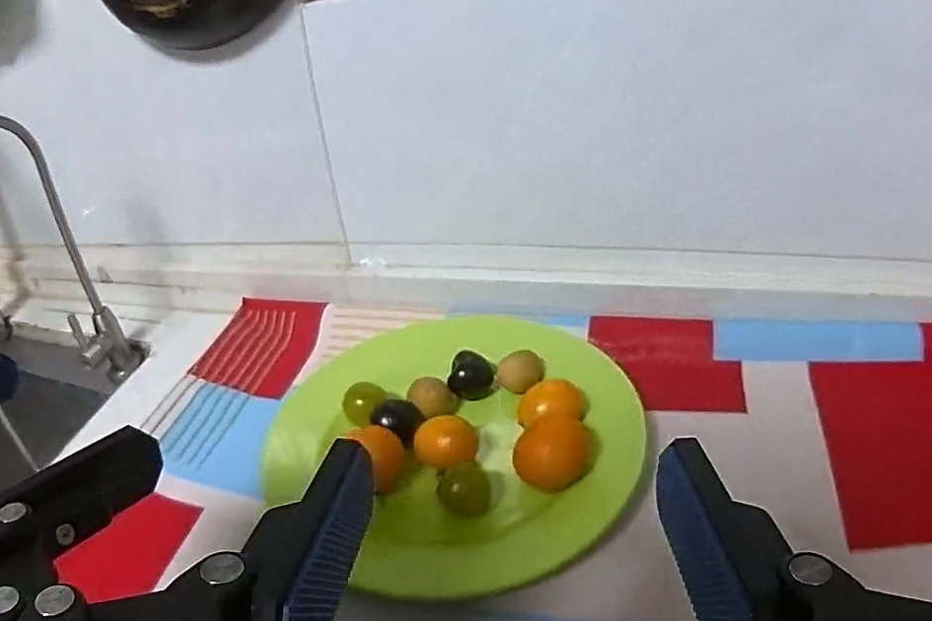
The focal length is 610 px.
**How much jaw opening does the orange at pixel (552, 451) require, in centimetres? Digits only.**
3.9

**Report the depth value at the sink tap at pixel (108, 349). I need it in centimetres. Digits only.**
44.5

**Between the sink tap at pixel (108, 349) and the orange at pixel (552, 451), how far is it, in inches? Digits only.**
15.9

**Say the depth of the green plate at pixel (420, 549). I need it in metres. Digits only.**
0.277

